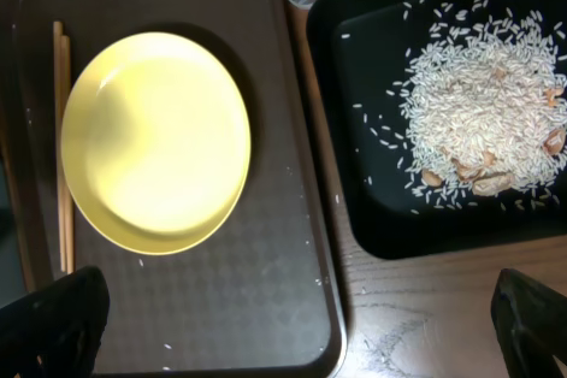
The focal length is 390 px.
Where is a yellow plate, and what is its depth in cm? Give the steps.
Pixel: (155, 133)
Endpoints: (155, 33), (155, 253)
Apparent size = 253 - 33 = 220 px
True size ≈ 19.2 cm
Depth = focal length * true size / apparent size = 390 * 19.2 / 220 = 34.0 cm
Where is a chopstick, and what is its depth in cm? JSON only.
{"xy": [61, 42], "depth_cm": 36.6}
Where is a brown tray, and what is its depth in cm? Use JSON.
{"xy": [232, 300], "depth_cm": 33.3}
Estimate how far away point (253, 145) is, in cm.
32.2
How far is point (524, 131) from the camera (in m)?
0.266
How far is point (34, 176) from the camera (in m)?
0.386
